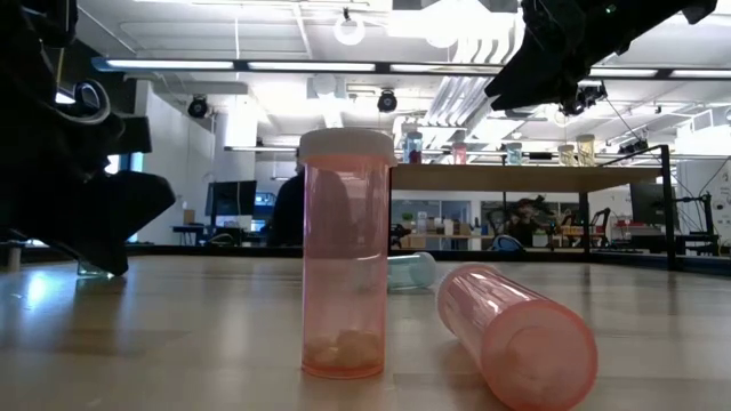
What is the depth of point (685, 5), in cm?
37.2
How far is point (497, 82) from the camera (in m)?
0.42
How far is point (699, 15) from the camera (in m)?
0.37
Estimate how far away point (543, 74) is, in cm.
39.2
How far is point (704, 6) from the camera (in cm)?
36.0
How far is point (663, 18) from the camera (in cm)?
37.9
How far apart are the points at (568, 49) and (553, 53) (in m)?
0.02
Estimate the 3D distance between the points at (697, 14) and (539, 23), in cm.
14.7
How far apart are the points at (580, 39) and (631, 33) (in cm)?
8.4
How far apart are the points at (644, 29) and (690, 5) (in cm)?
4.3
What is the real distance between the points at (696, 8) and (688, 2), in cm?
0.9
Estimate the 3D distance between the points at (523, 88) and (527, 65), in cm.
5.9
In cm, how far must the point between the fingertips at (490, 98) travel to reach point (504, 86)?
3.5
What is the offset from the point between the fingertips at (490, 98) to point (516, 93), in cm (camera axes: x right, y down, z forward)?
3.5, -1.0, 0.9
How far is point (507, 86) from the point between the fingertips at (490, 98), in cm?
3.8
